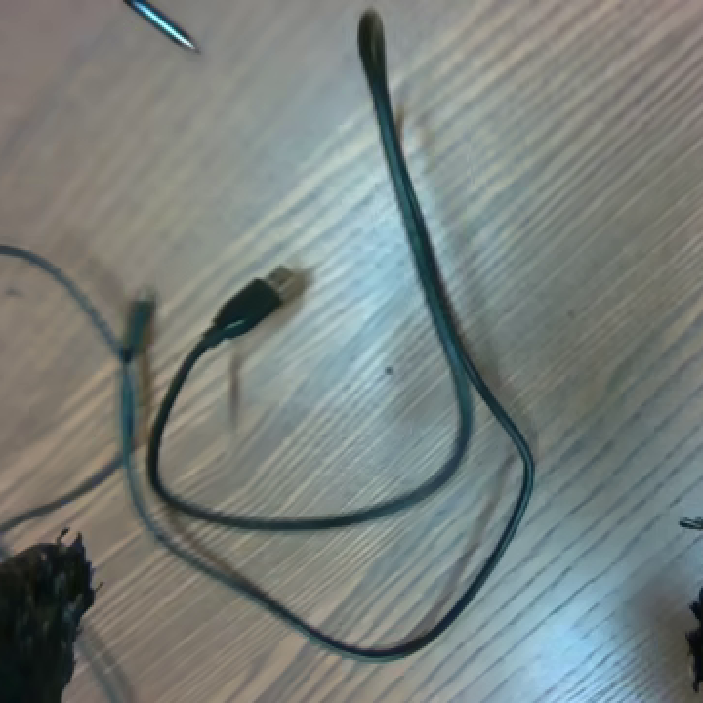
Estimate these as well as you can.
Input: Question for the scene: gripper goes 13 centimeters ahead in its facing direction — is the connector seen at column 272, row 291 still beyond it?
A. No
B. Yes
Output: B
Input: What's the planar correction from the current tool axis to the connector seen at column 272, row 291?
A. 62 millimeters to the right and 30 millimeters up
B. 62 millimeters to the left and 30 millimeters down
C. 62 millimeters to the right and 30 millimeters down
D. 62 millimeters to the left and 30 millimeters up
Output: B
